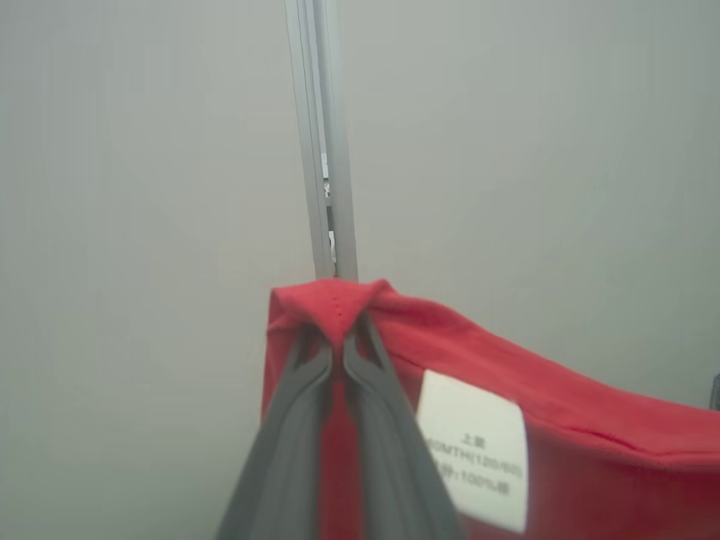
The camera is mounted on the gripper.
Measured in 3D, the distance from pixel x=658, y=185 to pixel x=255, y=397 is 92.1 centimeters.
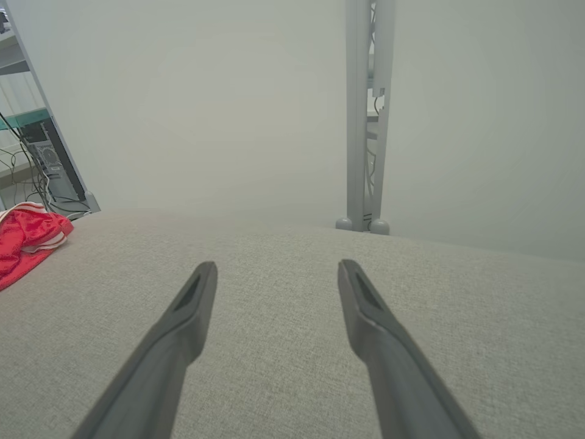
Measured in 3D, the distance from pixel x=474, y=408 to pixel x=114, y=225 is 52.0 centimeters.
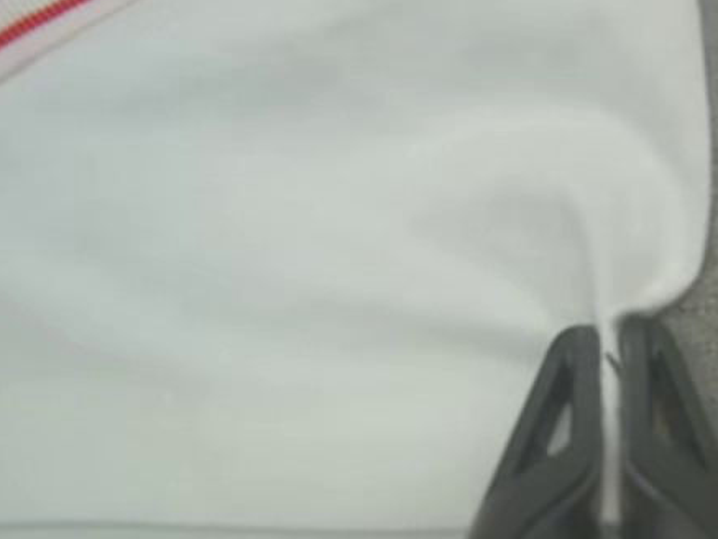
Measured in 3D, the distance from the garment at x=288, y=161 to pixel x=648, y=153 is 4.6 centimeters.
